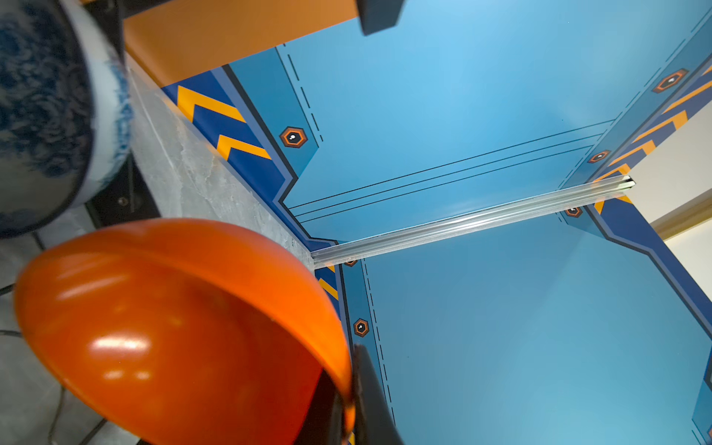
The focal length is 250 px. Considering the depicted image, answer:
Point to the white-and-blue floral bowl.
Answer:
(43, 114)

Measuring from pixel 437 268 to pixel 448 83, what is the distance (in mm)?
503

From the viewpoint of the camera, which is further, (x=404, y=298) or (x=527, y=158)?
(x=404, y=298)

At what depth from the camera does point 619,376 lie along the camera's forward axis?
0.56 metres

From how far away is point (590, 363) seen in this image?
577 mm

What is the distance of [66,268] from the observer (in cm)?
7.9

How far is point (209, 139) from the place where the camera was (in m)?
0.40

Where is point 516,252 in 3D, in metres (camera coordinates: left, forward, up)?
(-0.488, 0.719, -0.099)

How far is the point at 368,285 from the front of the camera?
0.77 m

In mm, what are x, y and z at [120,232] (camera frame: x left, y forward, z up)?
(63, 69, -4)

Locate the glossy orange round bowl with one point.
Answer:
(173, 328)

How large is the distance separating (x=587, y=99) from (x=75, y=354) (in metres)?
0.71

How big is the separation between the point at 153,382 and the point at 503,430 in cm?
73.1

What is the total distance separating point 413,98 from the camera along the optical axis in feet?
1.33

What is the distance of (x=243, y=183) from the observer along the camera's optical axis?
462 mm

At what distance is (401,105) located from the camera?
1.353ft

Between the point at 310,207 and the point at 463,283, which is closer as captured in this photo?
the point at 310,207

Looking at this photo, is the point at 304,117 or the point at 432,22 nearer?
the point at 432,22

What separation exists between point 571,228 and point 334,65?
0.79 metres
